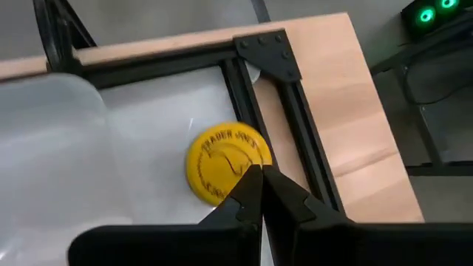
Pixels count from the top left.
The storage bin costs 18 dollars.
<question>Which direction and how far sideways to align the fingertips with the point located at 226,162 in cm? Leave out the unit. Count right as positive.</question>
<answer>-2.4</answer>
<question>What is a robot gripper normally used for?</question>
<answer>It is normally used for grasping, holding and moving objects.</answer>
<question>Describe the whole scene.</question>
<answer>A round yellow item with dark lettering sits on a pale surface, bordered by a black frame. A translucent whitish object is on the left, and a tan, cardboard-like surface lies beyond the frame. Dark gripper parts show at the bottom, and two green lights glow in the top right corner.</answer>
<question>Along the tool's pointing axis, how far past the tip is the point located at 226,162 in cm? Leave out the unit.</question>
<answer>9.8</answer>
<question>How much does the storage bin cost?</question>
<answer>The storage bin costs 18 dollars.</answer>
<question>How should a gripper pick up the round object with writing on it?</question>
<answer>Grip it gently by its sides.</answer>
